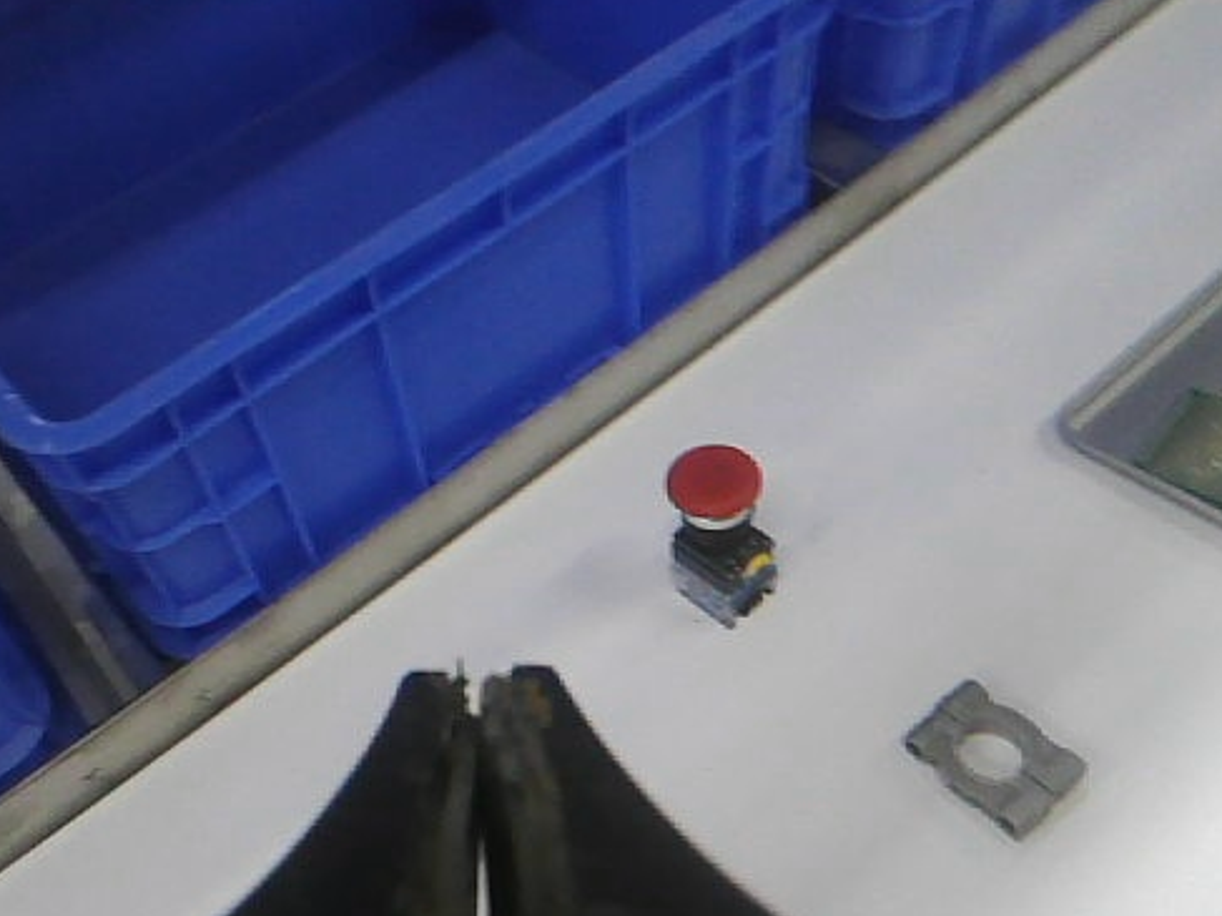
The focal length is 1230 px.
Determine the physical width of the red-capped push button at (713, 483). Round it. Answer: 4 centimetres
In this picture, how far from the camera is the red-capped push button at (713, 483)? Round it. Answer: 49 centimetres
